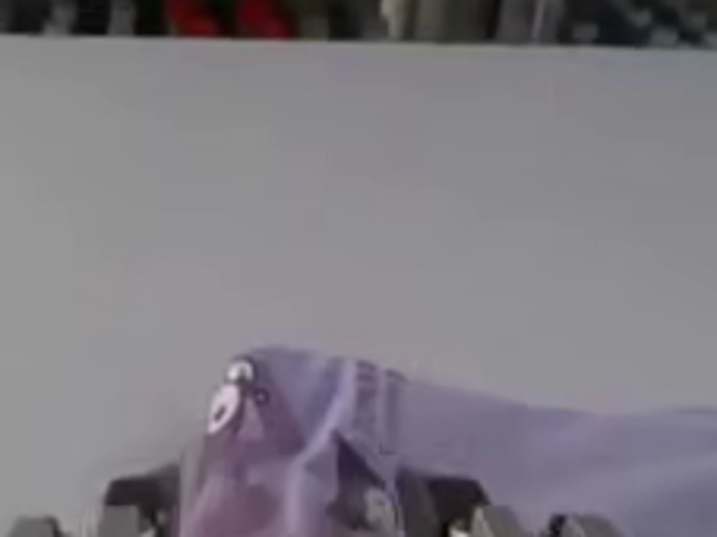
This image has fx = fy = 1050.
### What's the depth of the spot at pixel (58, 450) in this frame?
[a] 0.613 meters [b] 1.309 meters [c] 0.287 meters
c

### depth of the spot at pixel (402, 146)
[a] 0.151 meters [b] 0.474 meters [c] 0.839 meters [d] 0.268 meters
b

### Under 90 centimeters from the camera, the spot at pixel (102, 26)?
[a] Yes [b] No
b

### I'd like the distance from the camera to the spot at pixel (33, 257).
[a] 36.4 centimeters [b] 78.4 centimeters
a

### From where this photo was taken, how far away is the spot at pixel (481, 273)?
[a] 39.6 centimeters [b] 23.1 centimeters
a

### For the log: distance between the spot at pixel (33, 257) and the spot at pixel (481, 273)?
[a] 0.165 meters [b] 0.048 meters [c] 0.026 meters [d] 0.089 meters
a

